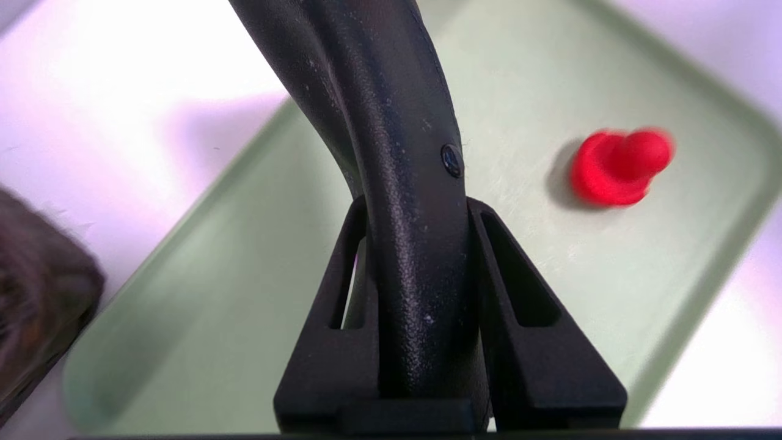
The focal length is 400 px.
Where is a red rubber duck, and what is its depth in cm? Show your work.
Position in the image: (620, 159)
Edges: (620, 132), (624, 205)
Size in the image = √((624 − 620)² + (205 − 132)²) = 73 px
True size ≈ 4.2 cm
Depth = focal length × true size ÷ size in the image = 400 × 4.2 ÷ 73 = 23.0 cm
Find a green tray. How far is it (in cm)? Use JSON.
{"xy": [558, 72], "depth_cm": 25.8}
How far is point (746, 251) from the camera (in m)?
0.25
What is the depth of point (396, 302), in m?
0.08
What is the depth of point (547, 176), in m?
0.25
